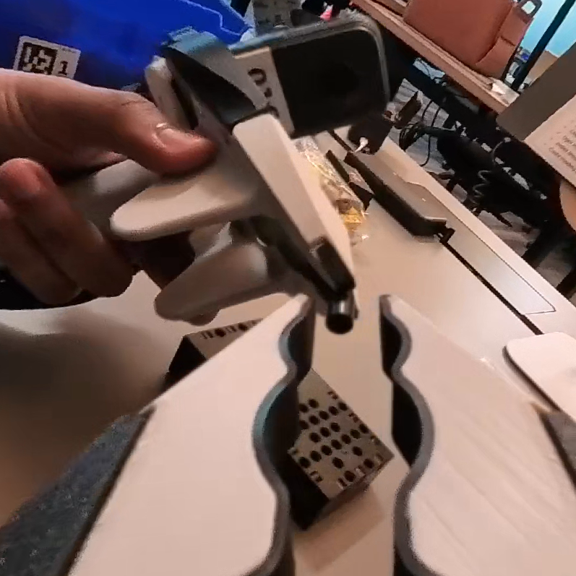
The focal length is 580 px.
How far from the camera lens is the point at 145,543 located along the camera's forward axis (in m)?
0.07

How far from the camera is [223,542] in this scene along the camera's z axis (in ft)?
0.24

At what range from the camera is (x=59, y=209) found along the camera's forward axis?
215mm

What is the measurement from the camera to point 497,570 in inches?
2.52
